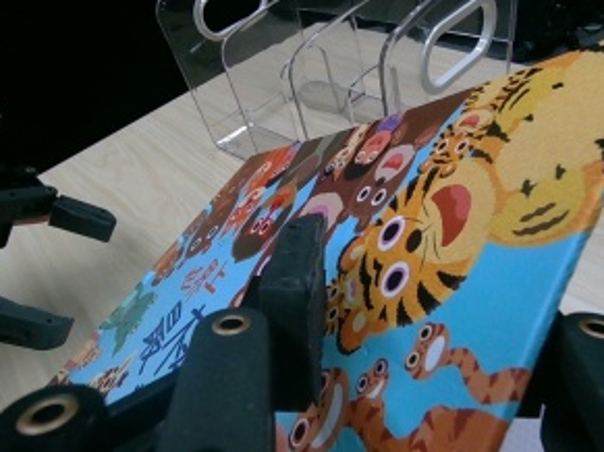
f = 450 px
Guess how far the book at pixel (447, 183) is from the lens. I need it in cm.

9.5 cm.

How much distance lies between the spot at (463, 193) and the book at pixel (447, 183), point to point? I need it in cm.

0.8 cm.

Checking: how far is the spot at (32, 440) from the spot at (287, 46)? I need it in cm.

36.3 cm.

Quick one: depth of the spot at (445, 359)? I need it in cm.

6.9 cm.

From the camera's point of view, is the spot at (94, 193) or the spot at (463, 193) farther away?

The spot at (94, 193).

Seen from the camera, which is farther off, the spot at (32, 440) or the spot at (362, 100)?

The spot at (362, 100).

Report the depth value at the spot at (55, 206). I need it in cm.

32.5 cm.

What's the camera's distance to the spot at (287, 46)? I need it in cm.

37.2 cm.

